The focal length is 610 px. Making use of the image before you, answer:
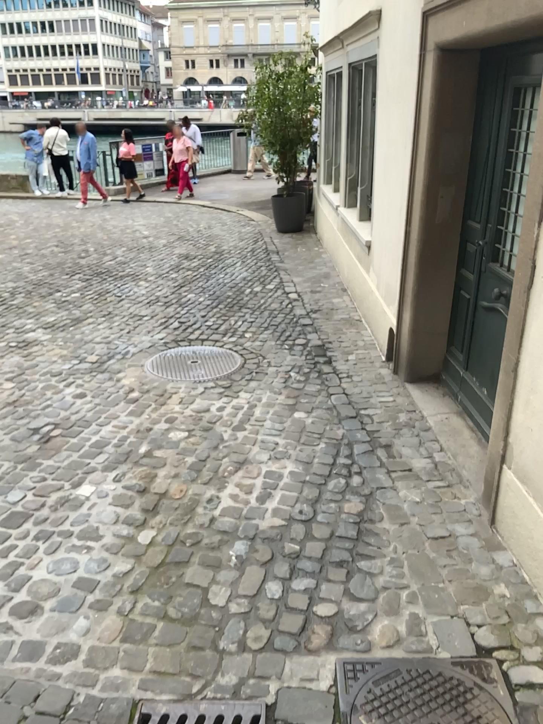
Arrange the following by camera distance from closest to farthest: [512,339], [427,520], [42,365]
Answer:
[512,339] → [427,520] → [42,365]

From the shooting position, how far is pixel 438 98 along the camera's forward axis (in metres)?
3.38

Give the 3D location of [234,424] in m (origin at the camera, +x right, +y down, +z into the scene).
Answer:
(-0.20, 0.40, 3.48)

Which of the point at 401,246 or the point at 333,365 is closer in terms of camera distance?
the point at 401,246

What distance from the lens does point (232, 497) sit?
111 inches

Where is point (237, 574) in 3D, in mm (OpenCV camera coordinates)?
(-126, 845, 2336)

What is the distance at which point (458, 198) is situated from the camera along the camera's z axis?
143 inches

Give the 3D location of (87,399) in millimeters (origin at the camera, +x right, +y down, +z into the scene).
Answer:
(-1131, 277, 3764)

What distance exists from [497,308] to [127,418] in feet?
7.04

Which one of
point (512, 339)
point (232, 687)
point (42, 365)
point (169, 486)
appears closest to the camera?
point (232, 687)

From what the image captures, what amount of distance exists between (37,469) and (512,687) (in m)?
2.23

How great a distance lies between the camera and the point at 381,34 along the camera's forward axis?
4.38 meters

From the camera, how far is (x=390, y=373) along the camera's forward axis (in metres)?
4.11

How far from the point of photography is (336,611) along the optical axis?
7.07 ft

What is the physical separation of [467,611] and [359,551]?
472 millimetres

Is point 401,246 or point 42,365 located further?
point 42,365

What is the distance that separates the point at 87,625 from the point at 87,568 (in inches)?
11.5

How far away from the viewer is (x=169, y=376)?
4.13 meters

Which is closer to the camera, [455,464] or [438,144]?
[455,464]

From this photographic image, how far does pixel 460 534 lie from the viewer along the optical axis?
2.56 meters

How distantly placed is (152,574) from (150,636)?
30 cm

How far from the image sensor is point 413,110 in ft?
11.5

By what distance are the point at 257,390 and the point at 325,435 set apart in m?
0.70
